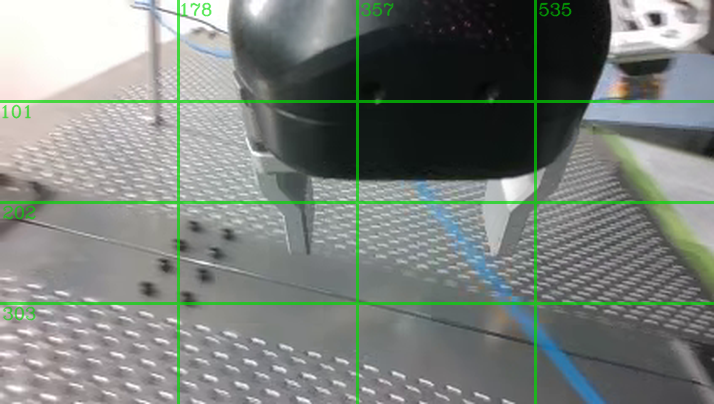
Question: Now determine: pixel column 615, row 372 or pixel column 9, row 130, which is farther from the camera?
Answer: pixel column 9, row 130

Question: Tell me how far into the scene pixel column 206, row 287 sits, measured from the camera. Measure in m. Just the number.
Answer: 0.397

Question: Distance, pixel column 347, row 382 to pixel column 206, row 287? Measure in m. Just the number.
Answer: 0.135

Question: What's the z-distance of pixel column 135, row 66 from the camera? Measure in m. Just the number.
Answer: 0.770

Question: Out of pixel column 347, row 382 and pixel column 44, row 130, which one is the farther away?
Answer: pixel column 44, row 130

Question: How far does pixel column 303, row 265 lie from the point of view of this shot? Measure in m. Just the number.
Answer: 0.447

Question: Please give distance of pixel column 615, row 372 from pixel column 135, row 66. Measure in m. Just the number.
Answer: 0.739

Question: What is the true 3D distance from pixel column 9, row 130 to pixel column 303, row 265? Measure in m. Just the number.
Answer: 0.356

